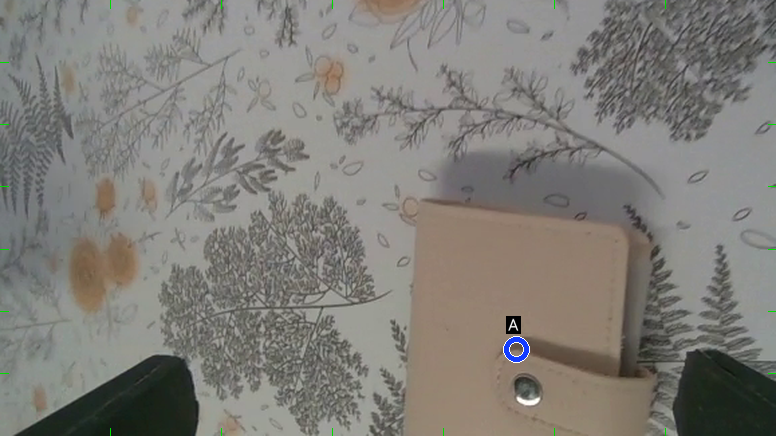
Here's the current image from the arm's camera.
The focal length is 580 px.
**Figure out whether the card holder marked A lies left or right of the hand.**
right

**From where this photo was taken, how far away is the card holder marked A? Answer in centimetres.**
17.9

